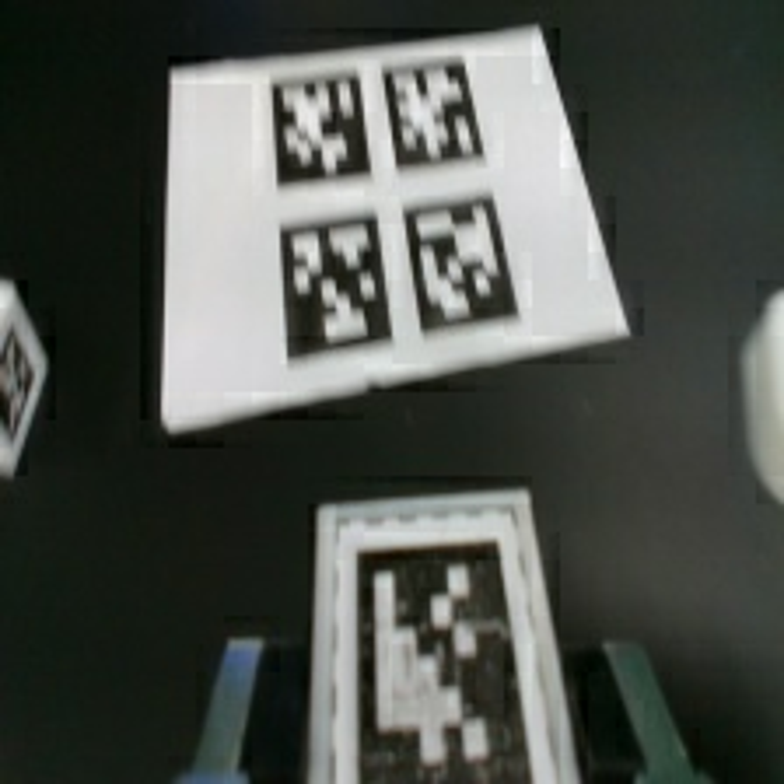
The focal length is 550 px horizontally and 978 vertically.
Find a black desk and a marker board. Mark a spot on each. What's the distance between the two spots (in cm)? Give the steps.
Black desk: pixel (89, 526), depth ≈ 21.3 cm
Marker board: pixel (379, 218), depth ≈ 27.4 cm
Gap across the image ≈ 13.4 cm
Depth gap = 27.4 - 21.3 = 6.1 cm
Distance = sqrt(gap across the image^2 + depth gap^2) = sqrt(13.4^2 + 6.1^2) = 14.7 cm
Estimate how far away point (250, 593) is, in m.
0.209
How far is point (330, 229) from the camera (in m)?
0.270
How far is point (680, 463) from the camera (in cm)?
24.0
